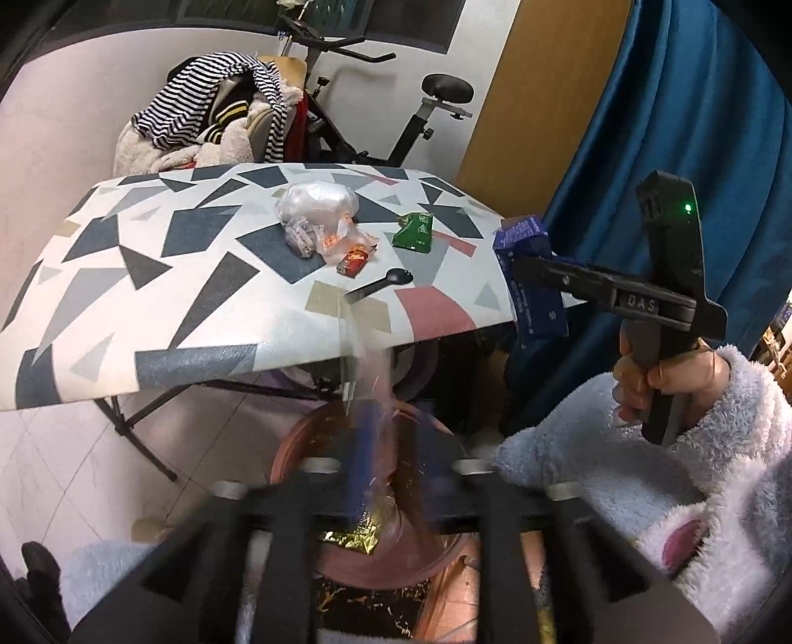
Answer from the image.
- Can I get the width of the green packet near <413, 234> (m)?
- 0.048m.
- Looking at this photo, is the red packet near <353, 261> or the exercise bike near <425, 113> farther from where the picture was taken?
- The exercise bike.
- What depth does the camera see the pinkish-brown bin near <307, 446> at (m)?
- 0.387m.
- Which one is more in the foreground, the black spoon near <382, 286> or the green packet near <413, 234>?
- The black spoon.
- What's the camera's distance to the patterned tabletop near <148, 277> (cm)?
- 26.0cm.
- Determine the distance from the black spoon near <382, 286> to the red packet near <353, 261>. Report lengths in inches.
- 1.9in.
